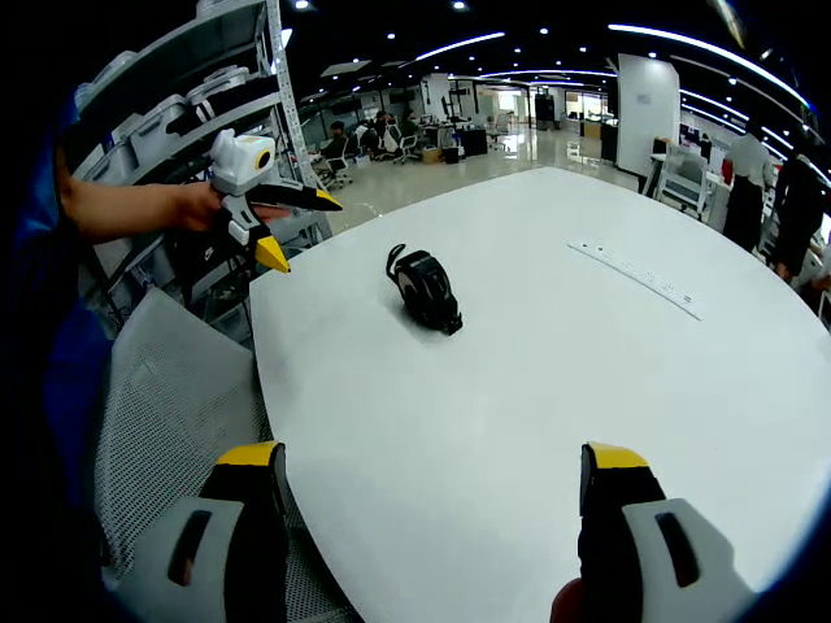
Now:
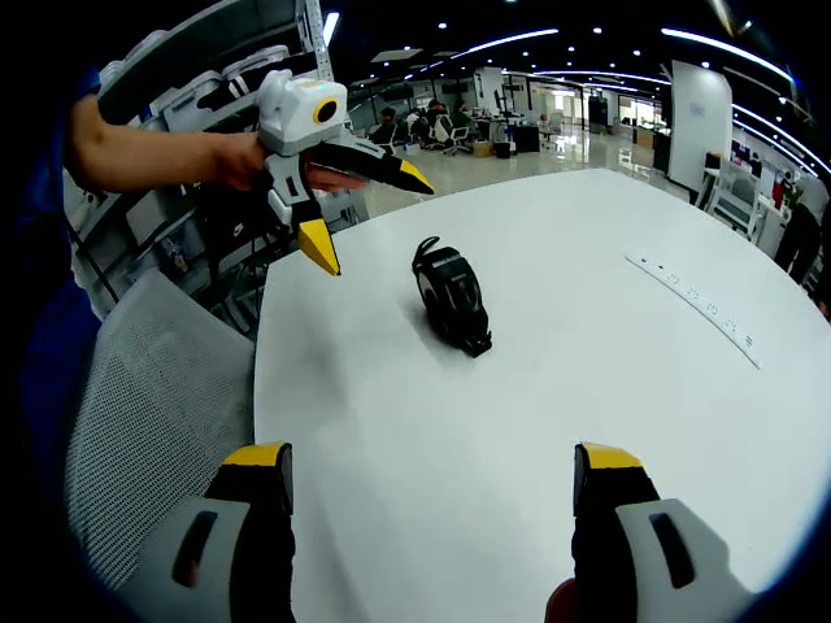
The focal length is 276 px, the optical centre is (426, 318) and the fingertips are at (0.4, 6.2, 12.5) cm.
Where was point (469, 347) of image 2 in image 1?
[445, 327]
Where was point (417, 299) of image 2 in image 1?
[395, 296]
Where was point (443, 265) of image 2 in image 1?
[418, 264]
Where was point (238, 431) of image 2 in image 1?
[250, 430]
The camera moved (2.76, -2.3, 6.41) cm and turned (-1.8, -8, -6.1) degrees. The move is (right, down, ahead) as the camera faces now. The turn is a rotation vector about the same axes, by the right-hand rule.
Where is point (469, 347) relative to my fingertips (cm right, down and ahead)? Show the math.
Match in image 1: (445, 327)
Lens distortion: small
With the camera's turn undone = (445, 327) rotated by (1.8, 8, 6.1) degrees = (484, 323)
Shift in y = 323 - 347 = -24 px
Pixels from centre = 323 - 318 = 5 px
Depth = (focal length · move down - pixels from centre · move ahead) / shift = (276 · (-2.3) - 5 · 6.41) / (-24) = (-634.8 - 32.05) / (-24) = -666.85 / (-24) = 27.8 cm
Right of the camera = (x - centre x) · depth / focal length = (469 - 426) · 27.8 / 276 = 4.3 cm
Down from the camera = (y - centre y) · depth / focal length = (347 - 318) · 27.8 / 276 = 2.9 cm
From the fingertips = (right, down, depth) - fingertips = (4.3, 2.9, 27.8) - (0.4, 6.2, 12.5) = (3.9, -3.3, 15.3) cm
If I closed now, would that point be between the fingertips? no
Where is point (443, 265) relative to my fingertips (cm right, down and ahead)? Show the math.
Match in image 1: (418, 264)
Lens distortion: small
With the camera's turn undone = (418, 264) rotated by (1.8, 8, 6.1) degrees = (463, 256)
Shift in x = 463 - 443 = 20 px
Pixels from centre = 463 - 426 = 37 px
Depth = (focal length · move right - pixels from centre · move ahead) / shift = (276 · 2.76 - 37 · 6.41) / 20 = (761.76 - 237.17) / 20 = 524.59 / 20 = 26.2 cm
Right of the camera = (x - centre x) · depth / focal length = (443 - 426) · 26.2 / 276 = 1.6 cm
Down from the camera = (y - centre y) · depth / focal length = (265 - 318) · 26.2 / 276 = -5.0 cm
From the fingertips = (right, down, depth) - fingertips = (1.6, -5.0, 26.2) - (0.4, 6.2, 12.5) = (1.2, -11.2, 13.7) cm
If I closed now, would that point be between the fingertips? no
